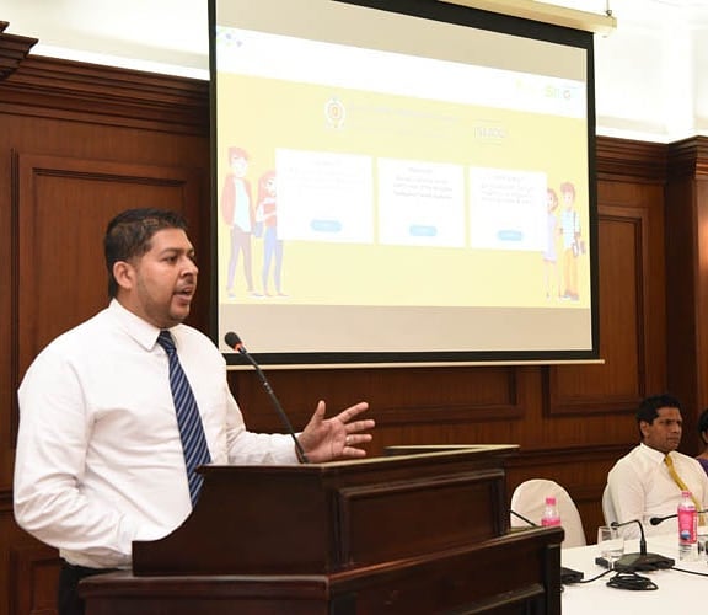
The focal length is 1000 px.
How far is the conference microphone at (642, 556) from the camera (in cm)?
311.9
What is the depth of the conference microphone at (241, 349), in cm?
215.7
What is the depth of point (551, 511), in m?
3.38
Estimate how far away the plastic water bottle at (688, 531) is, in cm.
330.3
